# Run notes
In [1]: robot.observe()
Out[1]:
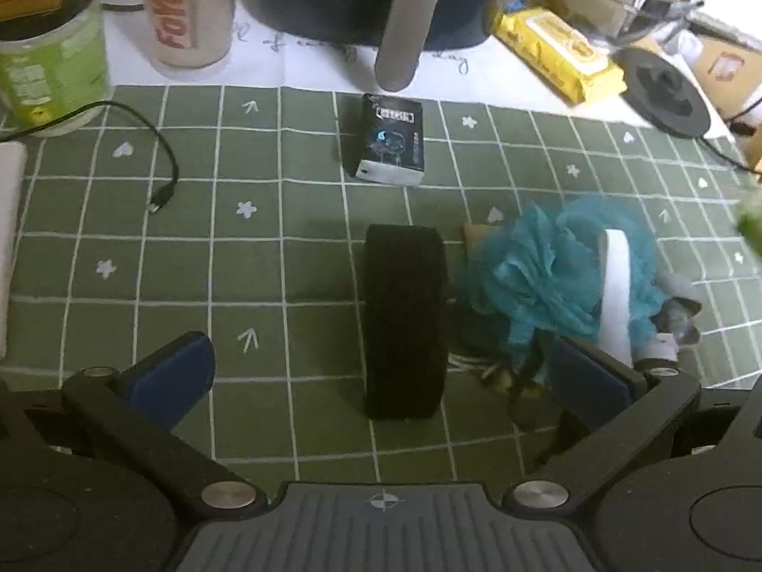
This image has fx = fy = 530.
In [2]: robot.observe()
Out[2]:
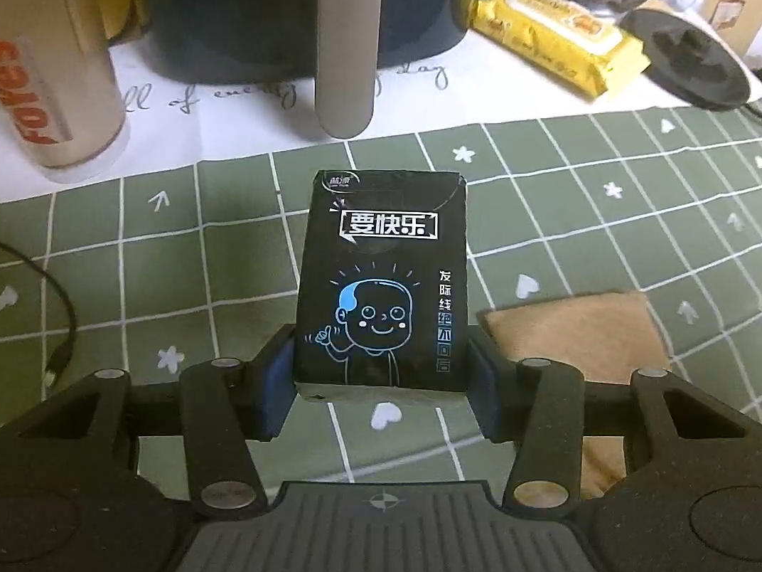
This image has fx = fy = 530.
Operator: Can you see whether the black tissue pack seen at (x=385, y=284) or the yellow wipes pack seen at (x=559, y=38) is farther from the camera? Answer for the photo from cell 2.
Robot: The yellow wipes pack
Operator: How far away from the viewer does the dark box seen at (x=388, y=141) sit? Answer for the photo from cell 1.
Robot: 397 mm
